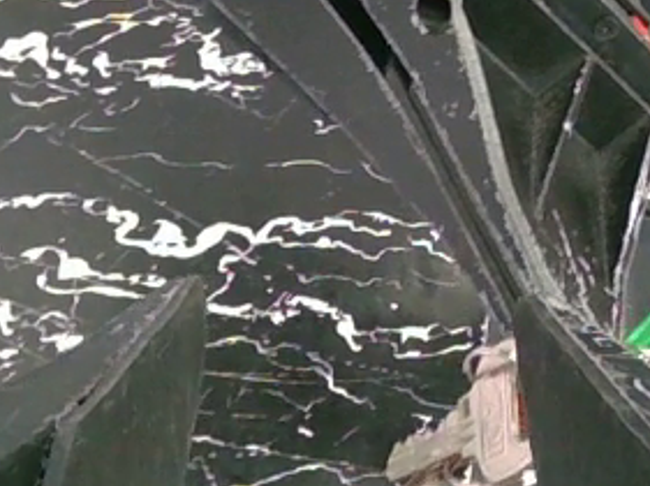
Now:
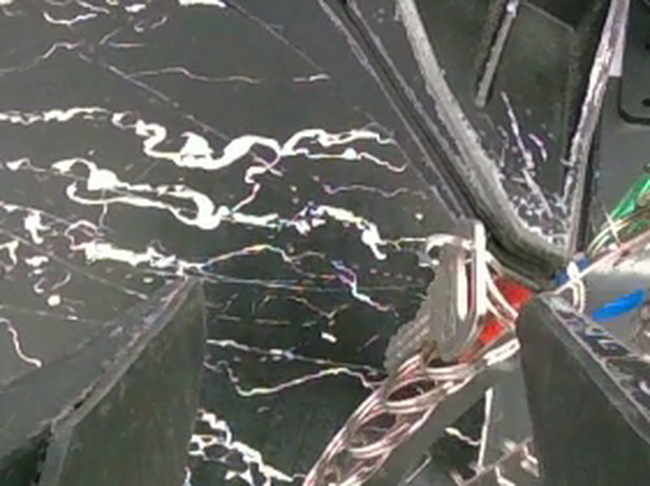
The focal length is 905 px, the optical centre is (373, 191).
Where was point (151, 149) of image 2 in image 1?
[123, 236]
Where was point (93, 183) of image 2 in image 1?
[64, 272]
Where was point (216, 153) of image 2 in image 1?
[189, 241]
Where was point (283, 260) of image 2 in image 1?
[258, 352]
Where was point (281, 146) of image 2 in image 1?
[254, 234]
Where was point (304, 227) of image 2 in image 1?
[278, 318]
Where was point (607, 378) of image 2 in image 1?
on the gripper
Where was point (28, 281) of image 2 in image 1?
out of view
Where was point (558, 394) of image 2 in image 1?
on the gripper
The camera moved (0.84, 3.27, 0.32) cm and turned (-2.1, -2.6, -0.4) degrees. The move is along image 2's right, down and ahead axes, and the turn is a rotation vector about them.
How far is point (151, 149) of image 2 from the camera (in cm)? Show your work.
Same point in image 1: (123, 236)
Lens distortion: small
Corrected for the turn = (123, 236) rotated by (2.1, 2.6, 0.4) degrees = (167, 201)
Disparity in y = 201 - 149 = 52 px
Pixels from centre = 201 - 191 = 10 px
Depth = (focal length * move down - pixels from centre * move ahead) / disparity = (905 * 3.27 - 10 * 0.32) / 52 = (2959.35 - 3.2) / 52 = 2956.15 / 52 = 56.8 cm
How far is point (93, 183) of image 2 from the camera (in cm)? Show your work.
Same point in image 1: (64, 272)
Lens distortion: small
Corrected for the turn = (64, 272) rotated by (2.1, 2.6, 0.4) degrees = (109, 236)
Disparity in y = 236 - 183 = 53 px
Pixels from centre = 236 - 191 = 45 px
Depth = (focal length * move down - pixels from centre * move ahead) / disparity = (905 * 3.27 - 45 * 0.32) / 53 = (2959.35 - 14.4) / 53 = 2944.95 / 53 = 55.6 cm
